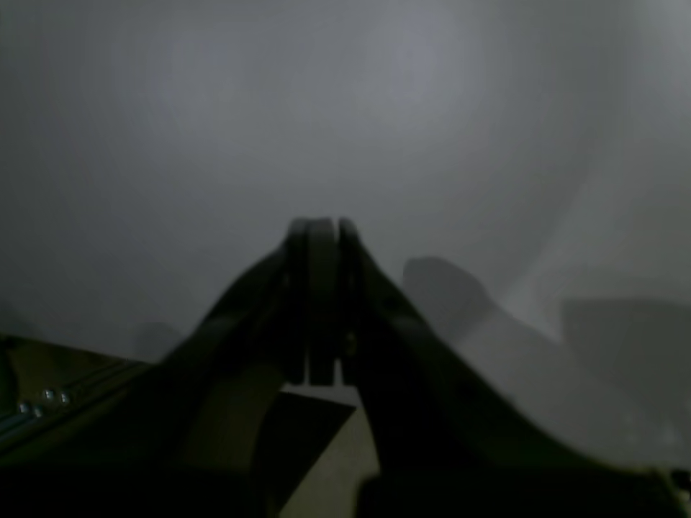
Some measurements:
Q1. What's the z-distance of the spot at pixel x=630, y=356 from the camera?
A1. 0.175 m

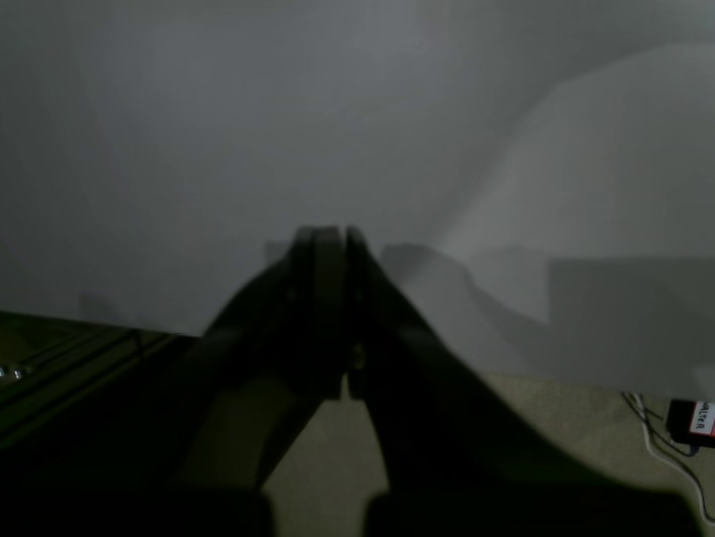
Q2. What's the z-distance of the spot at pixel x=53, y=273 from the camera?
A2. 0.239 m

